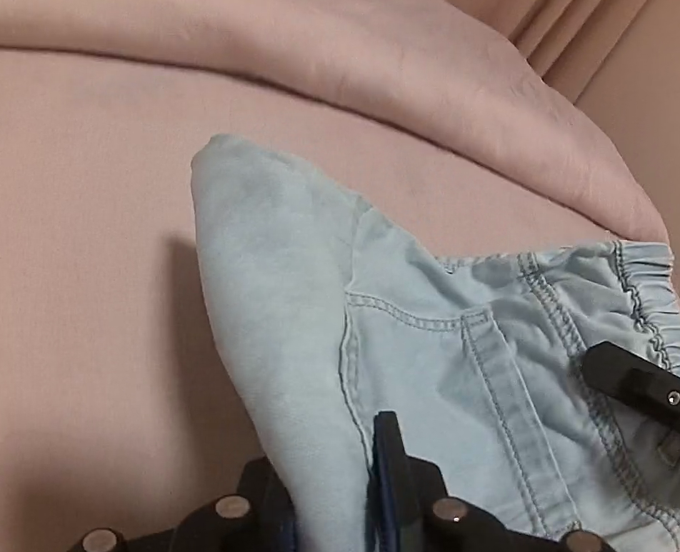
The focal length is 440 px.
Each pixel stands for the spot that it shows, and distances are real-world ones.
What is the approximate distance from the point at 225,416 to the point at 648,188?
1269 mm

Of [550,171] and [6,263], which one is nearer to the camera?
[6,263]

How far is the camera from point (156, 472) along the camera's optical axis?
0.143 metres

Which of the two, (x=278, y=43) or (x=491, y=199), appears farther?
(x=491, y=199)

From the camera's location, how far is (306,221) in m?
0.163

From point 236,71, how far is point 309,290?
1.012ft

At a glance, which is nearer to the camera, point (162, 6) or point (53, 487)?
point (53, 487)

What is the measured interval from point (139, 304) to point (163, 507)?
0.307 feet

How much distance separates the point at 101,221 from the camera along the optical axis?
0.684 feet

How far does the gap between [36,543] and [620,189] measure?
2.602 feet

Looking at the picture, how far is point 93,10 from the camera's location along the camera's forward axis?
27.3 centimetres

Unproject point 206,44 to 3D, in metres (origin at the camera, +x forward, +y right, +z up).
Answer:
(0.331, -0.115, 0.203)

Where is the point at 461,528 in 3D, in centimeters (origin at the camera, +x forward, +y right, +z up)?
(6.7, 2.2, -4.5)

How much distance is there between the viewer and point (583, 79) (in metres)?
1.133

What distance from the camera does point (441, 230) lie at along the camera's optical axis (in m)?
0.360

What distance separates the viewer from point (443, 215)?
0.377 meters

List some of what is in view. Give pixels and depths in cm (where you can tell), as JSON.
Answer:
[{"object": "pink bed", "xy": [26, 290], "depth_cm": 16.3}, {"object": "folded light-blue denim pants", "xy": [419, 362]}, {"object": "rolled pink duvet", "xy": [219, 12], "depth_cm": 32.1}]

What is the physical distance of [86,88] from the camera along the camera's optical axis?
0.899 feet
